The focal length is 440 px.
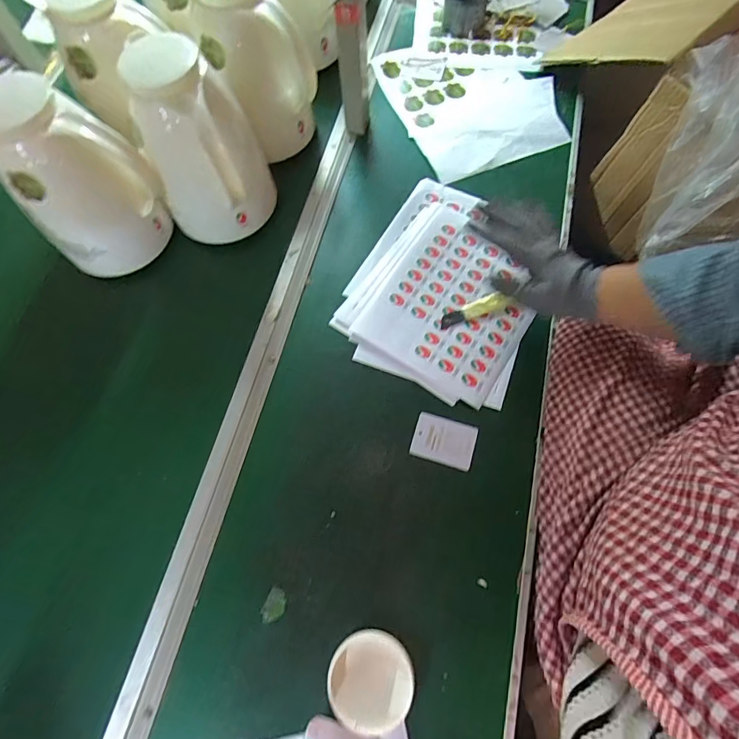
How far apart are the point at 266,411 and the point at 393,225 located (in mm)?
317

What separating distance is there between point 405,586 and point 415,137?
25.90 inches

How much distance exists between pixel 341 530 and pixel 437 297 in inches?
12.23

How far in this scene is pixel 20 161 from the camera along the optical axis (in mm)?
465

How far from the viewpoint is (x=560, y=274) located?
0.479 meters

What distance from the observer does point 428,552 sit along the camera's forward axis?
1.566 ft

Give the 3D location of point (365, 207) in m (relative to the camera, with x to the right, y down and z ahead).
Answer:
(-0.006, -0.251, 0.686)

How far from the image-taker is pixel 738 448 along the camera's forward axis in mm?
278

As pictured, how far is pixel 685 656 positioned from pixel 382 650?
31.9 centimetres

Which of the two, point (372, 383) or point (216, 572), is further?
point (372, 383)

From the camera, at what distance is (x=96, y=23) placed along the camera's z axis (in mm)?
524

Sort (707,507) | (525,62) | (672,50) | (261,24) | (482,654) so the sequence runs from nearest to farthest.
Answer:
(707,507) < (482,654) < (261,24) < (672,50) < (525,62)

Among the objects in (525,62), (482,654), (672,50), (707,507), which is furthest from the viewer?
(525,62)

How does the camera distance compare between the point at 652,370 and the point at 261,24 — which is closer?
the point at 652,370

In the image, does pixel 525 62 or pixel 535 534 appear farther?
pixel 525 62

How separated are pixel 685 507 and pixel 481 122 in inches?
25.14

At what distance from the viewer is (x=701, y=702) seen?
0.161 meters

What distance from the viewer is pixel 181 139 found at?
0.489 metres

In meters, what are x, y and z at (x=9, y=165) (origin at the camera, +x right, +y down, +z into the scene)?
(-0.378, -0.214, 0.466)

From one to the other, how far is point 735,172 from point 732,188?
0.019 meters

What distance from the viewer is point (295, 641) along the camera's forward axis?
44.9 cm

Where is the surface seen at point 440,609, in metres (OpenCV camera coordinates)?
(0.073, 0.247, 0.455)

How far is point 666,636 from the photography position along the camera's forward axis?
0.631 feet
